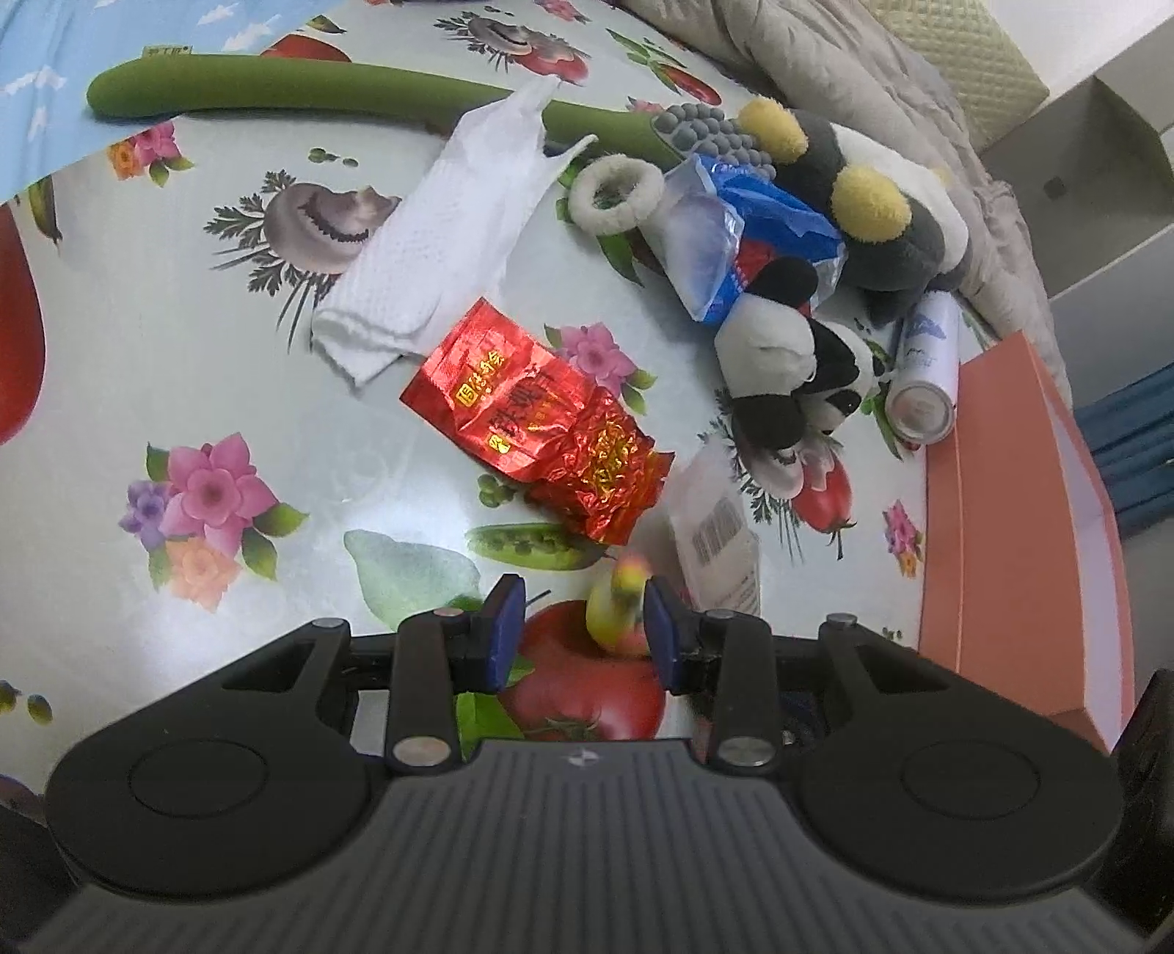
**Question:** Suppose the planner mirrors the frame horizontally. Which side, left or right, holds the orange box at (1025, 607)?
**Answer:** Left

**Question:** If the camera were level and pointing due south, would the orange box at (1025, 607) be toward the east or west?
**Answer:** West

